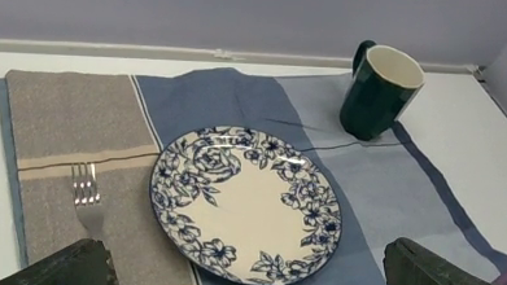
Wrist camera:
the plate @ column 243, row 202 left/right of gripper ... left
measured depth of the fork (mm) ... 514
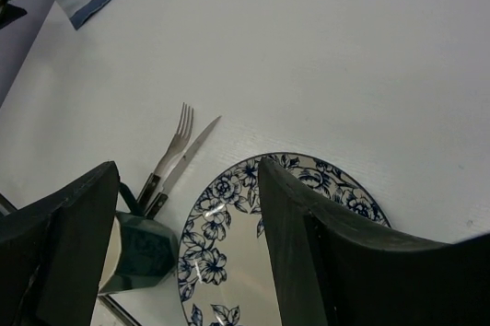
the plate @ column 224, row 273 left/right of gripper ... right
measured depth of the plate (mm) ... 372
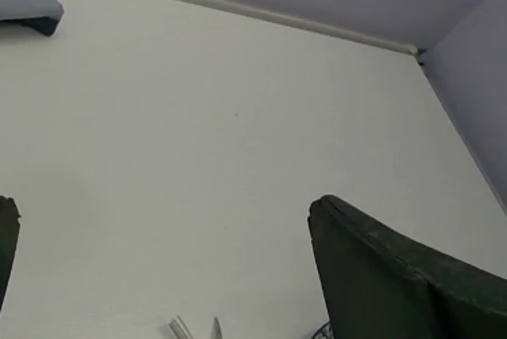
measured depth of the fork (mm) ... 450
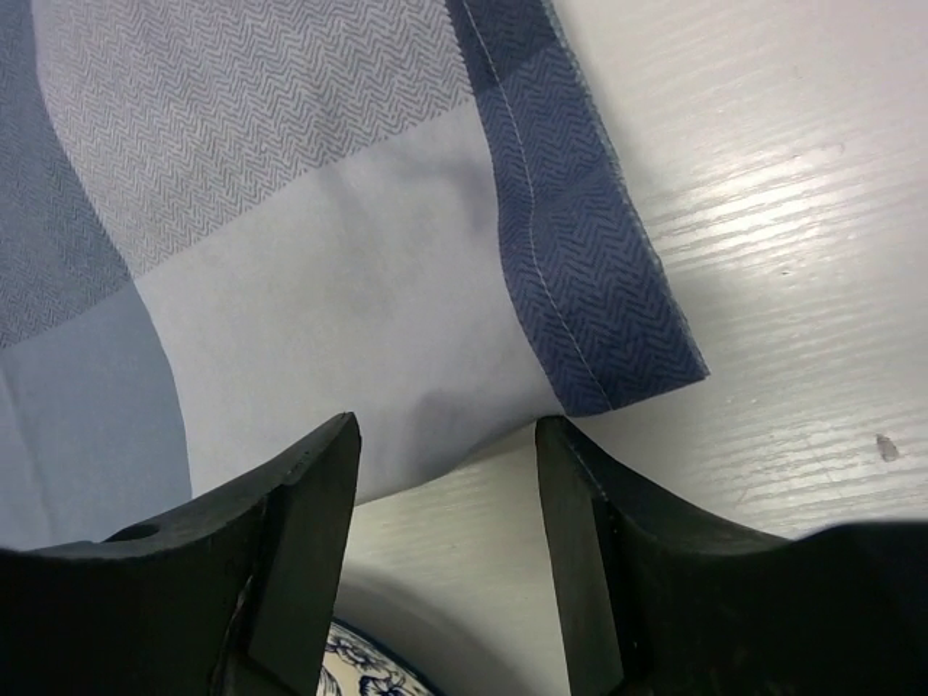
measured depth of the plate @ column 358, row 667 (mm) ... 190
